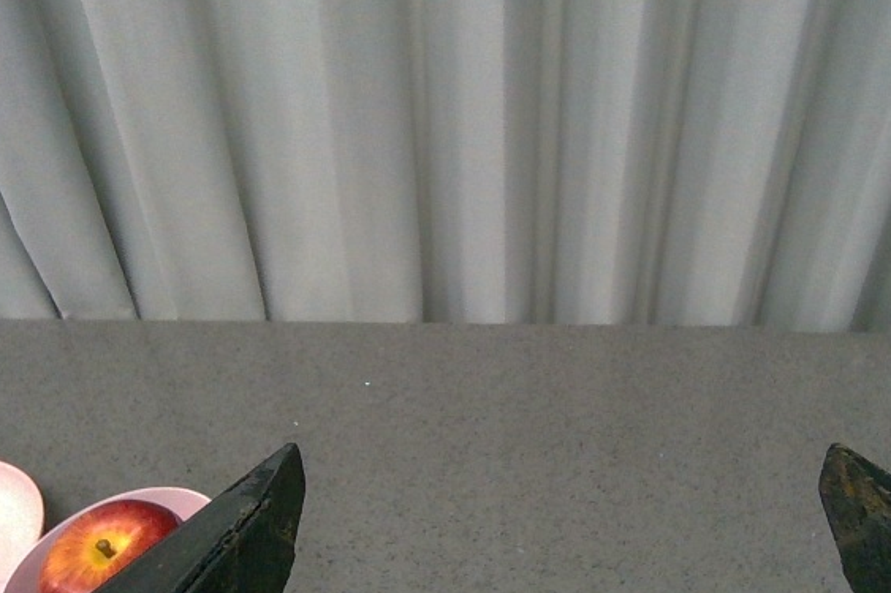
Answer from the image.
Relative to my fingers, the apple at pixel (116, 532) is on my left.
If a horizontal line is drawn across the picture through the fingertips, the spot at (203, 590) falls below it.
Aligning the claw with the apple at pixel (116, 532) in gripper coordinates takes 22.4 cm to the left and 21.0 cm down.
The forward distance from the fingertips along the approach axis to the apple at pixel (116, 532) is 16.7 cm.
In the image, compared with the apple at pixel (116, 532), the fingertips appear higher.
